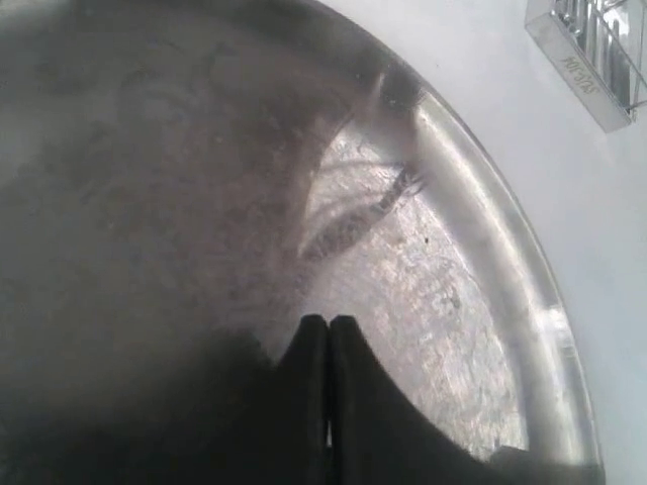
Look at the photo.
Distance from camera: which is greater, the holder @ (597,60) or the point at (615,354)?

The holder @ (597,60)

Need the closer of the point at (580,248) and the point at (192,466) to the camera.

The point at (192,466)

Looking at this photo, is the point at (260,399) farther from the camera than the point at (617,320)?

No

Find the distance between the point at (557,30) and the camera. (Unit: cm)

27.5 cm

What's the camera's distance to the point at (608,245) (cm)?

28.4 cm

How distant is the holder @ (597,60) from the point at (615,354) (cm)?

17.4 cm

